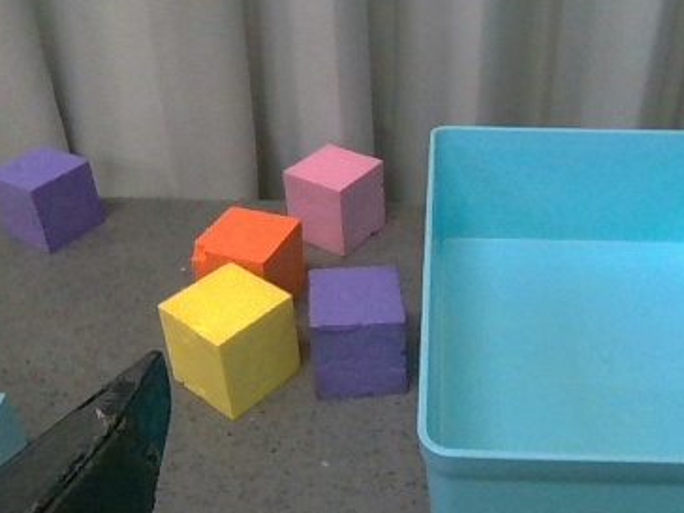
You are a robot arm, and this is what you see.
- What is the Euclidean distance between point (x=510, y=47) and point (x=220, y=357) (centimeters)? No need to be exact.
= 38
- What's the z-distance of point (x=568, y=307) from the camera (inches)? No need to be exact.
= 21
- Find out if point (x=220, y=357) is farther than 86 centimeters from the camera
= No
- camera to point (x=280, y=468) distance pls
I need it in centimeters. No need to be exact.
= 44
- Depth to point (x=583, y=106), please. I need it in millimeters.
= 653
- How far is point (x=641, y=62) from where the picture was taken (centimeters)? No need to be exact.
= 59
